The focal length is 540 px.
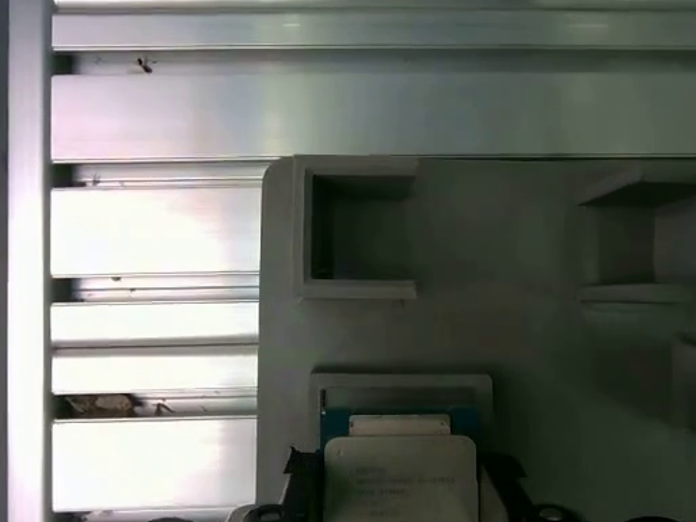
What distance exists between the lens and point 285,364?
0.18 metres

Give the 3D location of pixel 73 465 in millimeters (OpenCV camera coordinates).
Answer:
(-94, 70, 185)

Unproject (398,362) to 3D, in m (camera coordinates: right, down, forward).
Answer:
(0.017, 0.034, 0.180)

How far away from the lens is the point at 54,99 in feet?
0.63

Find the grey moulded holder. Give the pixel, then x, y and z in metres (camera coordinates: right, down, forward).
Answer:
(520, 330), at (0.058, 0.024, 0.180)

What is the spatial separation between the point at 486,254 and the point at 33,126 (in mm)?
163

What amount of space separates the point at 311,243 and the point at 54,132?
11.1 cm

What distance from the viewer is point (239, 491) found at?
0.18 m

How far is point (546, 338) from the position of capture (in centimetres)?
18.0

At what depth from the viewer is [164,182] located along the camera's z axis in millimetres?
191

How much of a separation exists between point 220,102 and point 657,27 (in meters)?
0.16

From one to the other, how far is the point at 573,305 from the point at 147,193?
15.2cm

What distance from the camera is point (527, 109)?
189 mm

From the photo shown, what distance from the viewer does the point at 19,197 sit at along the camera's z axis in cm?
18.9

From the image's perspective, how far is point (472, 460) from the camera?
0.485 feet
